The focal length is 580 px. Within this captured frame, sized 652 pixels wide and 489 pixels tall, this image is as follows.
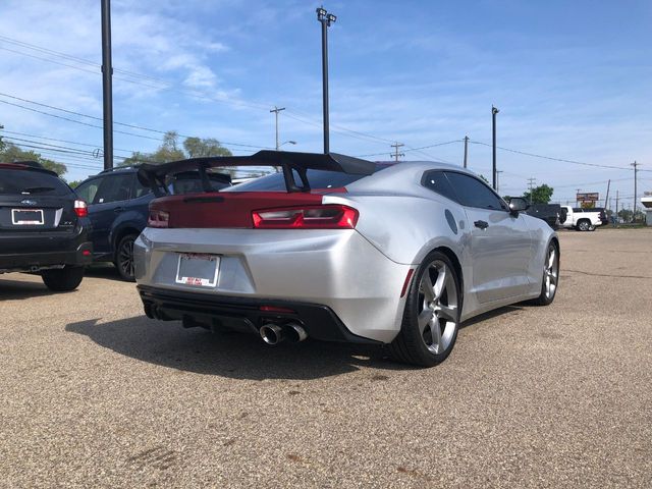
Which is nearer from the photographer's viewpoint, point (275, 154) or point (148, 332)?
point (275, 154)

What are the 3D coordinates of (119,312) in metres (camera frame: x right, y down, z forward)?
(-2.07, 0.68, 5.78)

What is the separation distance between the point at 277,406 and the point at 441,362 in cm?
132

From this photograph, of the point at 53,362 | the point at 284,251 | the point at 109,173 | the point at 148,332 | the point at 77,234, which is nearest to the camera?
the point at 284,251

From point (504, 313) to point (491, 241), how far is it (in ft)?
4.84

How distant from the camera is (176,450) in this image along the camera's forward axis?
255 cm

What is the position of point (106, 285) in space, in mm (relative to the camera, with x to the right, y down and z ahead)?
(-3041, 571, 7973)

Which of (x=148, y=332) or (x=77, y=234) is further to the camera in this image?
(x=77, y=234)

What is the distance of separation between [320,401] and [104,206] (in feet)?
21.9

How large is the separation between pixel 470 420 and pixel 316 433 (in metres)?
0.79

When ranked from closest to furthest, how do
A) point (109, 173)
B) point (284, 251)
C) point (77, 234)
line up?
point (284, 251) < point (77, 234) < point (109, 173)

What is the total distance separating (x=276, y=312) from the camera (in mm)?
3268

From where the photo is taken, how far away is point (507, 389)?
11.1 ft

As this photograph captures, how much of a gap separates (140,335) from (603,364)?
11.5 ft

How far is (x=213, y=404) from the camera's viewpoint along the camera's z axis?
311cm

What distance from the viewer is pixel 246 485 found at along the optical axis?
7.39 ft

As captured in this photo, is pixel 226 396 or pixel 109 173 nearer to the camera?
pixel 226 396

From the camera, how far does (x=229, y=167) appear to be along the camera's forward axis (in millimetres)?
3867

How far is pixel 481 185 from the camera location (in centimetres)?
519

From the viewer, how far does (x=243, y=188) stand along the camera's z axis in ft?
14.3

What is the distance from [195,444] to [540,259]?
4.41 metres

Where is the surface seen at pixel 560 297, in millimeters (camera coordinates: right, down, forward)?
(2835, 646, 6949)

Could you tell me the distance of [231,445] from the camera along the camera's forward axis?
2.61m
